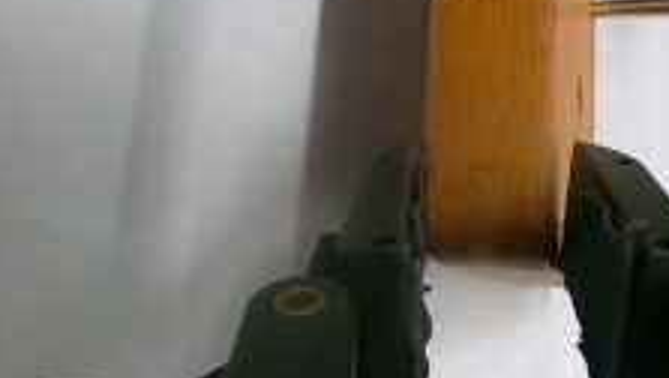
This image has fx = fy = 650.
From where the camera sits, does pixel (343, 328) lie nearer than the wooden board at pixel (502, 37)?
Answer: yes
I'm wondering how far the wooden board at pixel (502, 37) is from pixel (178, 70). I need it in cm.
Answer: 6.2
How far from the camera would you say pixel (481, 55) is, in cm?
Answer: 9.6
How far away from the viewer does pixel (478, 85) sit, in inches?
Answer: 3.8
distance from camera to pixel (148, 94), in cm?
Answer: 12.3
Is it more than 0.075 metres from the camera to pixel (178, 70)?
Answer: yes
